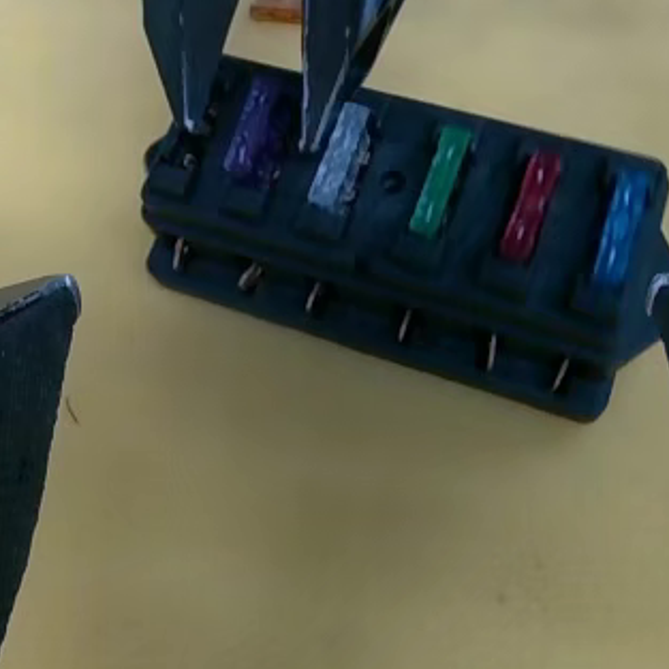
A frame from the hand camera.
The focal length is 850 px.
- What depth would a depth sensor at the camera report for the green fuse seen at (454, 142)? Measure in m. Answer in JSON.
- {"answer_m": 0.160}
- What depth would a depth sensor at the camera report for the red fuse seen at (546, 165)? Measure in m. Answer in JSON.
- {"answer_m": 0.156}
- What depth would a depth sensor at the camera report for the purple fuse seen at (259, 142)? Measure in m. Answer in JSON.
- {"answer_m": 0.164}
